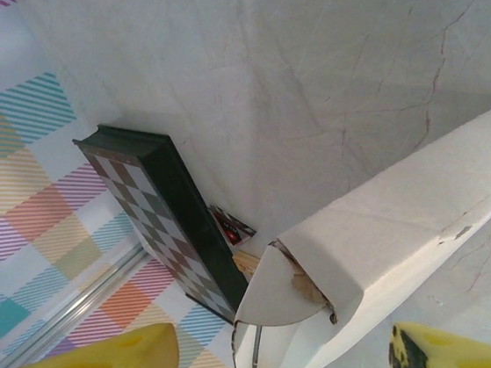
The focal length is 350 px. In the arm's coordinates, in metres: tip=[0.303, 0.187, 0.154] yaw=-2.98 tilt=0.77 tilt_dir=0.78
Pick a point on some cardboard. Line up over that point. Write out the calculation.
Cardboard: pixel (367, 248)
Spot straight below the gripper: (316, 296)
Error right in the picture ≈ 0.005 m
Error up in the picture ≈ 0.005 m
Picture right, in the arm's axes = (cos(yaw), sin(yaw)) = (cos(-2.98), sin(-2.98)) = (-0.987, -0.161)
Picture up, in the arm's axes = (-sin(yaw), cos(yaw)) = (0.161, -0.987)
Move = error right · picture right + error up · picture up = 0.005 · (-0.987, -0.161) + 0.005 · (0.161, -0.987) = (-0.004, -0.006) m
Target = tip + move = (0.303, 0.187) + (-0.004, -0.006) = (0.299, 0.181) m
Length of the move = √((-0.004)² + (-0.006)²) = 0.007 m
Already lined up (within 0.02 m)? 0.007 < 0.02, so yes
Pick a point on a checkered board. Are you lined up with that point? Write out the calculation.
Checkered board: pixel (124, 176)
Spot straight below the gripper: (316, 296)
Error right in the picture ≈ -0.323 m
Error up in the picture ≈ -0.204 m, ignoring height (the point only appears above the landing spot because of the viewpoint)
Picture right, in the arm's axes = (cos(yaw), sin(yaw)) = (cos(-2.98), sin(-2.98)) = (-0.987, -0.161)
Picture up, in the arm's axes = (-sin(yaw), cos(yaw)) = (0.161, -0.987)
Move = error right · picture right + error up · picture up = -0.323 · (-0.987, -0.161) + (-0.204) · (0.161, -0.987) = (0.286, 0.253) m
Target = tip + move = (0.303, 0.187) + (0.286, 0.253) = (0.589, 0.440) m
Length of the move = √(0.286² + 0.253²) = 0.382 m
Lined up (within 0.02 m)? 0.382 ≥ 0.02, so no
